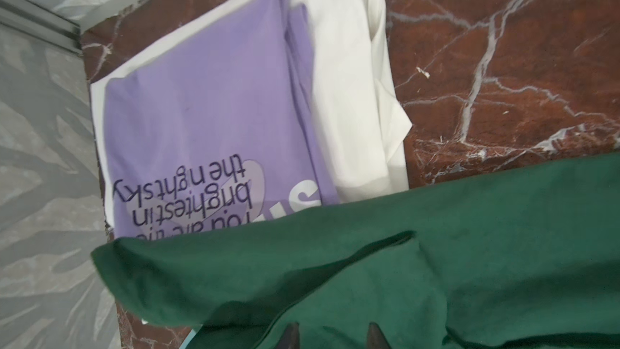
- If you covered the left half of this photo with your hand, would most of the green cloth @ (511, 274) still be visible?
- yes
- In a list sorted by increasing x-coordinate, would an object exactly at the image centre come before or after the green cloth @ (511, 274)?
- before
